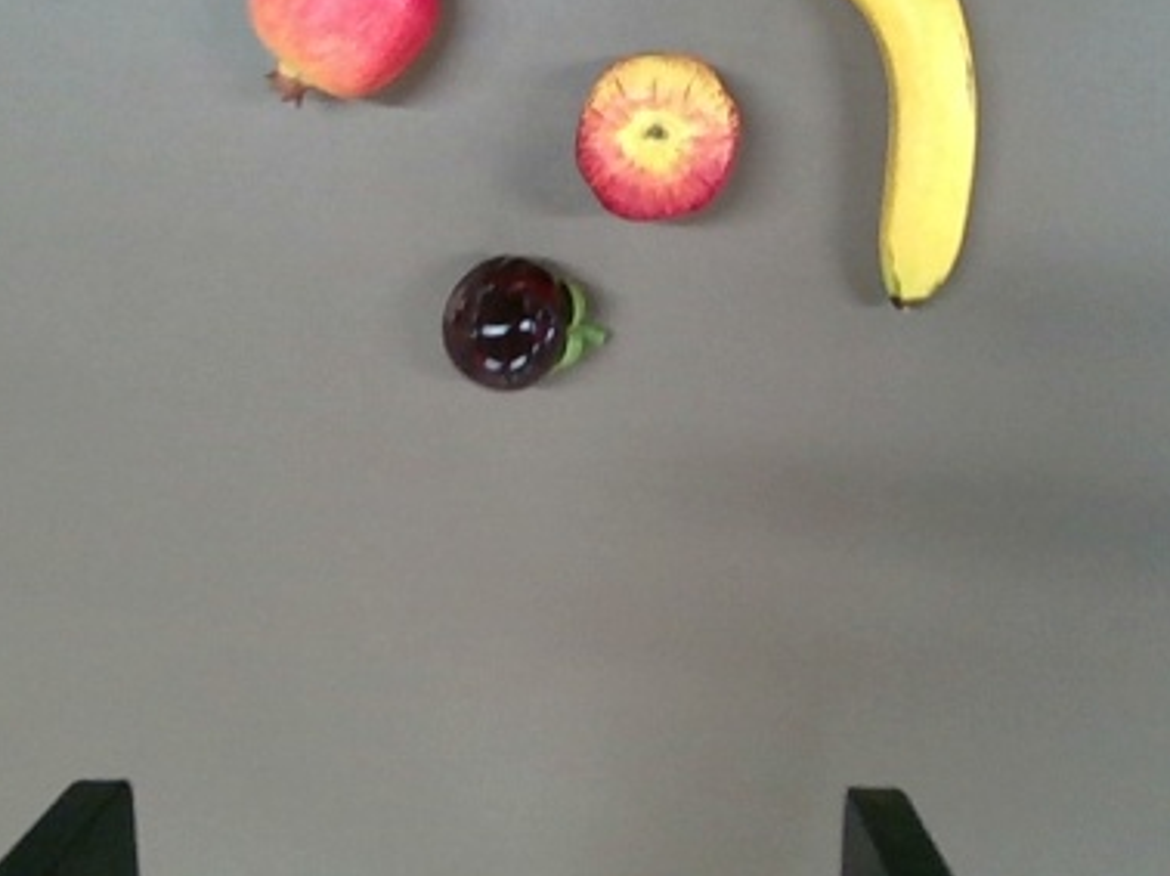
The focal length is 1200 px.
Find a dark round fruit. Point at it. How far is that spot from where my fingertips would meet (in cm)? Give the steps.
Where the fingertips would meet: at (488, 850), depth ≈ 16.4 cm
Dark round fruit: at (509, 314), depth ≈ 53.1 cm
Forward = object depth - fingertip depth = 53.1 - 16.4 = 36.7 cm
Right of the fingertips ≈ -1.4 cm
Down from the fingertips ≈ -9.9 cm
Straight-line distance = √(forward² + right² + down²) = √(36.7² + (-1.4)² + (-9.9)²) = 38.0 cm
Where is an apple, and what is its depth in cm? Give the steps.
Position in the image: (660, 119)
Edge pixels: (657, 54), (657, 218)
Size in pixels = 218 - 54 = 164 px
Physical size ≈ 6.7 cm
Distance = focal length × physical size / size in pixels = 1200 × 6.7 / 164 = 49.0 cm
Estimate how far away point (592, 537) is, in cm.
60.3
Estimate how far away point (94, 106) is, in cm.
57.5
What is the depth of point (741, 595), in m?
0.603
